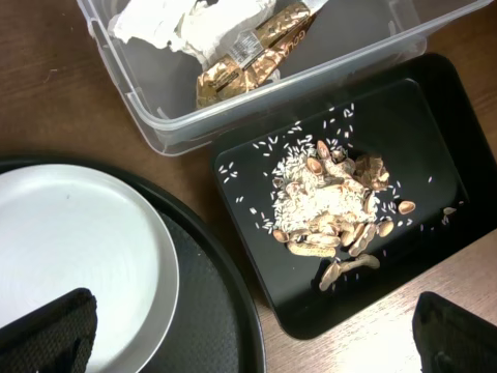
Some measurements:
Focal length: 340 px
After a vertical flip of this frame, where would the plate at column 52, row 231 appear: left or right?
left
Pushing the black rectangular tray at column 411, row 123 from its left side in the image, would it travel toward the middle or the edge of the photo?
the edge
